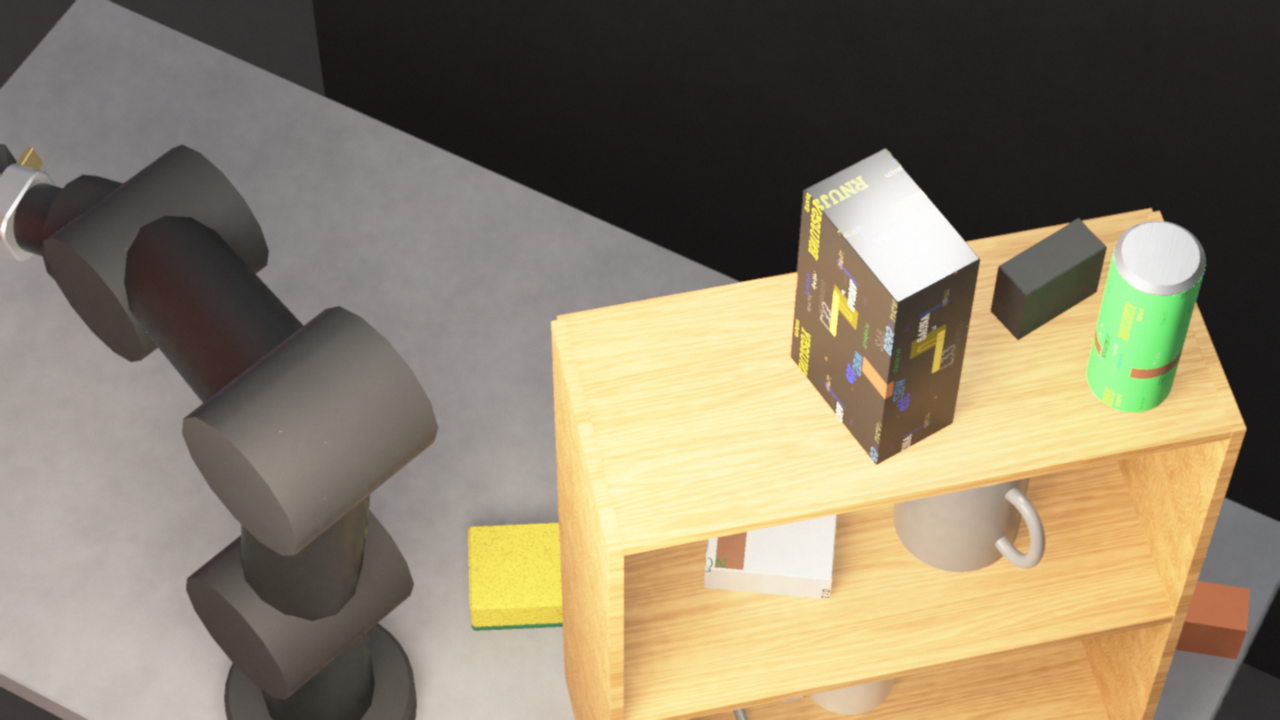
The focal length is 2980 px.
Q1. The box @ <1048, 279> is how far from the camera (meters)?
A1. 1.82

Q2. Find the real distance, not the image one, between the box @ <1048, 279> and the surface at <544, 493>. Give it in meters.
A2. 0.64

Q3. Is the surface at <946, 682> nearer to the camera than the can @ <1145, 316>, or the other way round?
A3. can @ <1145, 316>

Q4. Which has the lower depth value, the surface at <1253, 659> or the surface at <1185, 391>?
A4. surface at <1185, 391>

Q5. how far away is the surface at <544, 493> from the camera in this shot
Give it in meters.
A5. 2.35

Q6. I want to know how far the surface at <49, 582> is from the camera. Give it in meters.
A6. 2.30

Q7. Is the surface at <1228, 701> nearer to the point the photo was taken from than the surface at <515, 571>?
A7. no

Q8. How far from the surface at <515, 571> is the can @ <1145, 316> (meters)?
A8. 0.68

